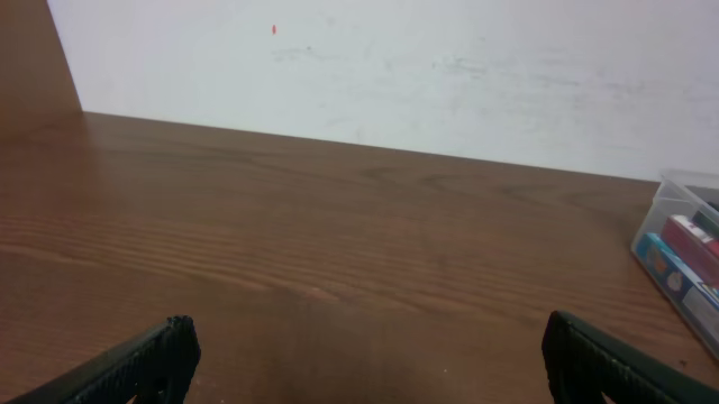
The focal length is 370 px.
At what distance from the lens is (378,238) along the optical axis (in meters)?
0.408

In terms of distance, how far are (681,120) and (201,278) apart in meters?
0.691

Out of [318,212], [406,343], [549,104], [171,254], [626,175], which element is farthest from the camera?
[626,175]

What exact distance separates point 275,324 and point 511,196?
37.1 cm

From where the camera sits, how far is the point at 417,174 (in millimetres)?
547

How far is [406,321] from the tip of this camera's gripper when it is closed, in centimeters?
23.1

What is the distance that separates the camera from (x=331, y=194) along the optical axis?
0.481 m

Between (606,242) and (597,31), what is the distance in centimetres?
29.2

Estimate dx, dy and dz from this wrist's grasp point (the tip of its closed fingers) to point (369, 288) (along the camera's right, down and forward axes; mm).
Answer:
(7, 47, 247)

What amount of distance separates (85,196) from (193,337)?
44.3 cm

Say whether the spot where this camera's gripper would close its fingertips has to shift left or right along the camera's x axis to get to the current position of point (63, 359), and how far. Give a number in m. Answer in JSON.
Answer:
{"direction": "left", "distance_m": 0.212}

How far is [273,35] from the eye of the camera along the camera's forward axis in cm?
55.8

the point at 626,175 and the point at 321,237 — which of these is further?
the point at 626,175

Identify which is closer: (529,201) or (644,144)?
(529,201)

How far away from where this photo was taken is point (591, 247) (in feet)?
1.405

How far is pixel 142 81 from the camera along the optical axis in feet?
2.046

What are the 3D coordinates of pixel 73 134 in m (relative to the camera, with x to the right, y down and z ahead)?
(-0.461, -0.110, 0.576)

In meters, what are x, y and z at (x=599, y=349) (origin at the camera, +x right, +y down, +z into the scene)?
(0.048, 0.030, 0.073)

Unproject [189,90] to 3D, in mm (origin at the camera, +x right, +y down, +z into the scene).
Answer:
(-296, -193, 620)

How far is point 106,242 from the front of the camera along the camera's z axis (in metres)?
0.367

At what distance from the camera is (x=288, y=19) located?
544 millimetres

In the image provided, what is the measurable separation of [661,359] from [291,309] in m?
0.313

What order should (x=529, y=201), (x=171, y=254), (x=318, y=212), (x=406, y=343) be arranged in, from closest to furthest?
1. (x=406, y=343)
2. (x=171, y=254)
3. (x=318, y=212)
4. (x=529, y=201)

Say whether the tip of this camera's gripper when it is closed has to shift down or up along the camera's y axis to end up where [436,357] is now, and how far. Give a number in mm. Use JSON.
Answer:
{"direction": "down", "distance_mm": 87}

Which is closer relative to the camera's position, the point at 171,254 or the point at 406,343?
the point at 406,343

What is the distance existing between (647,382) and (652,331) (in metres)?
0.351

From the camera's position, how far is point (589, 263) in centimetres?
40.3
